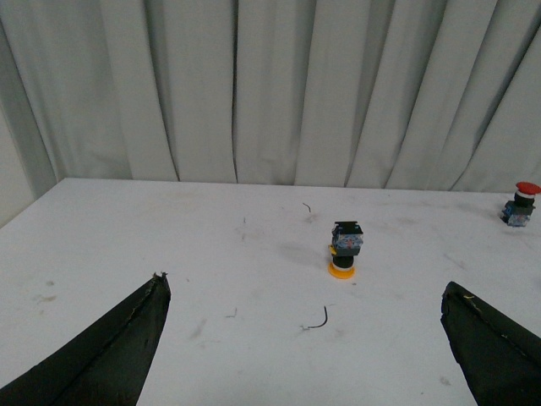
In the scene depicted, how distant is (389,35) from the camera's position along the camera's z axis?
20.73 inches

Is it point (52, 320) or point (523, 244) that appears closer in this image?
point (52, 320)

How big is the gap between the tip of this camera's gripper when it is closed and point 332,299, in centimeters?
36.6

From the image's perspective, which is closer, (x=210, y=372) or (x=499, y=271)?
(x=210, y=372)

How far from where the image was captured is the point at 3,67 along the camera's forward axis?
55.2 cm

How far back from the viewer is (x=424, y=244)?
55.5 cm

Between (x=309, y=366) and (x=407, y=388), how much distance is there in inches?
3.96

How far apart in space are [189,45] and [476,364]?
576 mm

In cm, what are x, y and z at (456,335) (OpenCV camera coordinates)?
(5.1, 3.5, 9.2)

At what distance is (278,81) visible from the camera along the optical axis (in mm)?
574

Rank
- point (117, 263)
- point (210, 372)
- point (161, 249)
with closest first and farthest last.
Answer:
point (210, 372) → point (117, 263) → point (161, 249)

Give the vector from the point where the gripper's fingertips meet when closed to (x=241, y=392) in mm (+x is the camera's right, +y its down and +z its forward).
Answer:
(-39, 163, 231)

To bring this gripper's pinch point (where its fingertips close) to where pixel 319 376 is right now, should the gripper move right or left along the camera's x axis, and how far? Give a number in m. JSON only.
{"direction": "right", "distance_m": 0.041}

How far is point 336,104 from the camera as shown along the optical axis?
1.952ft

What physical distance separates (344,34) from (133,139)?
420mm

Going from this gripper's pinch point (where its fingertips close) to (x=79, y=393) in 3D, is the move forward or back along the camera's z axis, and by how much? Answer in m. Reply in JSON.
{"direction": "back", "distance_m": 0.040}

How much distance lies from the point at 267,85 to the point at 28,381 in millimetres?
574

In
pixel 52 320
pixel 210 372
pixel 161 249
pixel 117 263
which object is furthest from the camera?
pixel 161 249

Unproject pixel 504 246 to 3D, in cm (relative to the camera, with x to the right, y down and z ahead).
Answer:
(38.9, 6.5, 55.7)

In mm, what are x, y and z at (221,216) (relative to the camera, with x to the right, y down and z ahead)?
(-89, 15, 606)

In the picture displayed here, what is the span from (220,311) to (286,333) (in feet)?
0.289

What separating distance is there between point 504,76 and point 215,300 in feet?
1.945

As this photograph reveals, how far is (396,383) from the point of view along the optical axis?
0.347 metres

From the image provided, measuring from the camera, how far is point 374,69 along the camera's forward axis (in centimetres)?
56.9

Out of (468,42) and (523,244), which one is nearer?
(468,42)

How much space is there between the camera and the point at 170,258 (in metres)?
0.506

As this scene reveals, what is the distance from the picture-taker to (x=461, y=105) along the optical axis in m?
0.594
